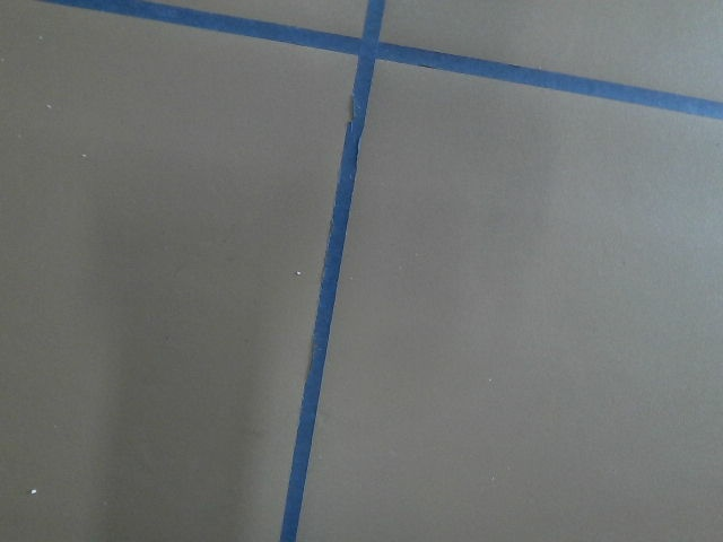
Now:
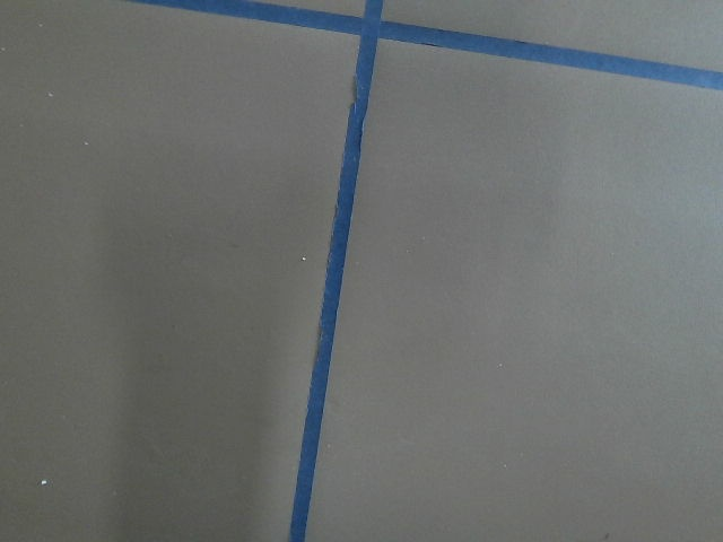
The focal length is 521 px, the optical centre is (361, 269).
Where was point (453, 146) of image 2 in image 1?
[447, 165]
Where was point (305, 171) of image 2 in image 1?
[302, 186]
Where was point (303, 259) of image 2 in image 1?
[298, 273]
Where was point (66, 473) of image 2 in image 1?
[56, 483]
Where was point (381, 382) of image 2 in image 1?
[372, 395]
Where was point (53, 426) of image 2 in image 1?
[45, 435]
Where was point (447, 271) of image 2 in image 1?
[439, 288]
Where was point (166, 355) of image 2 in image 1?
[160, 366]
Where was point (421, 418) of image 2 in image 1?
[411, 431]
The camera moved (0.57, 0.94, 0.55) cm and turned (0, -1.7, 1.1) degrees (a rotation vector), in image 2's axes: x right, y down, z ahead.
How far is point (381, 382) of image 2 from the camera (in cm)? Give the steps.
Match in image 1: (372, 395)
Lens distortion: small
With the camera's turn undone = (372, 395) rotated by (0, 1.7, -1.1) degrees = (390, 395)
Shift in y = 395 − 382 = 13 px
Pixels from centre = 395 − 269 = 126 px
Depth = (focal length × move down − pixels from centre × move ahead) / shift = (521 × 0.94 − 126 × 0.55) / 13 = (489.74 − 69.3) / 13 = 420.44 / 13 = 32.3 cm
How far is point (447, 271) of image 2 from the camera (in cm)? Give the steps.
Match in image 1: (439, 288)
Lens distortion: small
With the camera's turn undone = (439, 288) rotated by (0, 1.7, -1.1) degrees = (455, 286)
Shift in y = 286 − 271 = 15 px
Pixels from centre = 286 − 269 = 17 px
Depth = (focal length × move down − pixels from centre × move ahead) / shift = (521 × 0.94 − 17 × 0.55) / 15 = (489.74 − 9.35) / 15 = 480.39 / 15 = 32.0 cm
